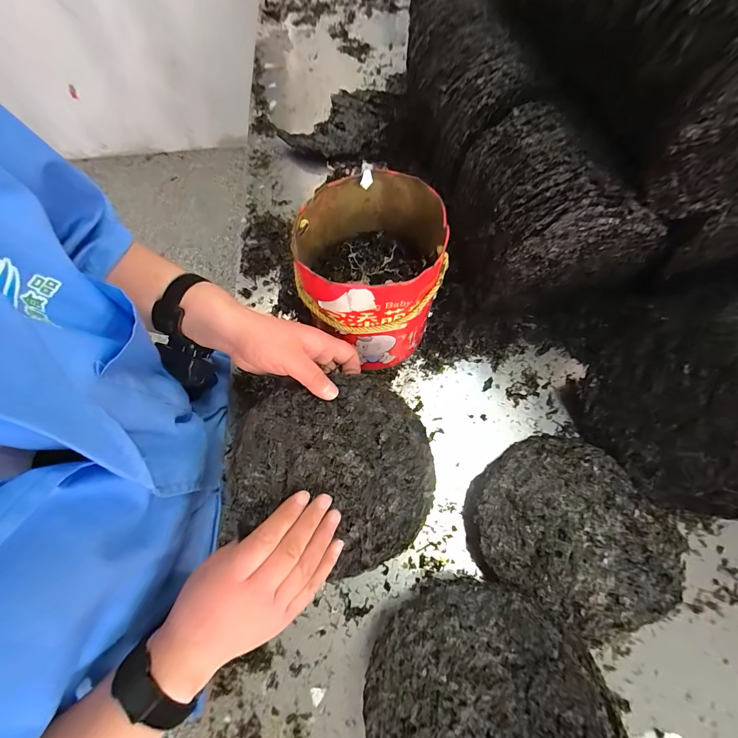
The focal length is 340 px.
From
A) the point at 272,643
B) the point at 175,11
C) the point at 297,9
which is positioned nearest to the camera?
the point at 272,643

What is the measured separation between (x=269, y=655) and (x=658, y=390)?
48.4 centimetres

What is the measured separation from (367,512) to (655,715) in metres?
0.34

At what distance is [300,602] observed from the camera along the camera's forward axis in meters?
0.28

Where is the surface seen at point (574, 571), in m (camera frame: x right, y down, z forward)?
(0.209, 0.205, 0.344)

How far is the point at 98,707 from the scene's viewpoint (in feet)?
0.86

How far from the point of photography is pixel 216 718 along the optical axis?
331 mm

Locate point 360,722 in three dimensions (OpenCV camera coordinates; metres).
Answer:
(-0.008, 0.341, 0.327)

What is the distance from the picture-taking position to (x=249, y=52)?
1185mm

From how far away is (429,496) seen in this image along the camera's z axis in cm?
35.3

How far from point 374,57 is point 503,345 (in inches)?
29.55

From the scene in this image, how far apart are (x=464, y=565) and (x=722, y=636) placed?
0.27 metres

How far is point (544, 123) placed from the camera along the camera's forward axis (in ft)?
1.25

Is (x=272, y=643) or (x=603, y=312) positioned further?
(x=603, y=312)

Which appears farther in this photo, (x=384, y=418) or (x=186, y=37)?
(x=186, y=37)

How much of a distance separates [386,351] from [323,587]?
0.28 meters

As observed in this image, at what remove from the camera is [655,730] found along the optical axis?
32.4 centimetres

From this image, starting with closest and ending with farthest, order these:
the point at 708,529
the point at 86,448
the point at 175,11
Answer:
the point at 86,448 → the point at 708,529 → the point at 175,11

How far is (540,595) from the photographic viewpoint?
0.34 m

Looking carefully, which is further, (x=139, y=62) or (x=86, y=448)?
(x=139, y=62)

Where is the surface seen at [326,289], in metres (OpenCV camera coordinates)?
(-0.042, -0.077, 0.331)

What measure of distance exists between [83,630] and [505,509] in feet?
1.21

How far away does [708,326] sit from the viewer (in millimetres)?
305
